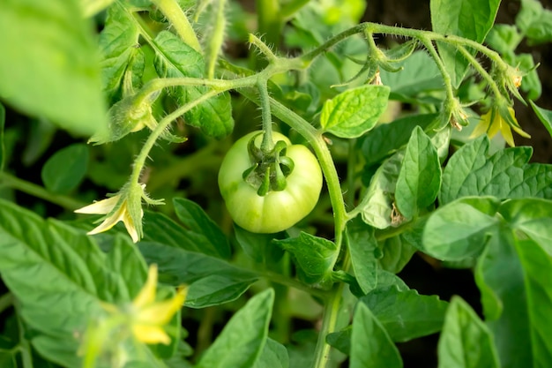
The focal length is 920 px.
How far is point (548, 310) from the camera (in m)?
0.293
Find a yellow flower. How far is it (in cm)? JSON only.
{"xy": [153, 311], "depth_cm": 26.7}
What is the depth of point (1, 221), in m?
0.296
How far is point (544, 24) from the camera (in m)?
0.465
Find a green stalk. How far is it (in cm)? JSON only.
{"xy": [160, 131], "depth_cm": 32.9}
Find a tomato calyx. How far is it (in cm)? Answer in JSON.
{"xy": [268, 167], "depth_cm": 35.6}
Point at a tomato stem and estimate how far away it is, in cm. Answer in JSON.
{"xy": [265, 116], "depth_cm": 34.2}
